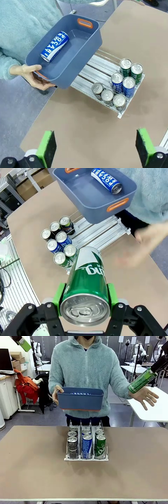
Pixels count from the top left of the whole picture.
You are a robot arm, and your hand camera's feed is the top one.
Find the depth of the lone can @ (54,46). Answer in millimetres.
624 millimetres
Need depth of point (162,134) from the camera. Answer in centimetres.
60.2 centimetres
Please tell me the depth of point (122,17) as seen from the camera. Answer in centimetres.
90.5 centimetres
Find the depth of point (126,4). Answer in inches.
37.3 inches
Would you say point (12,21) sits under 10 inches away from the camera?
No
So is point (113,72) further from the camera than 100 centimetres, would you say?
No
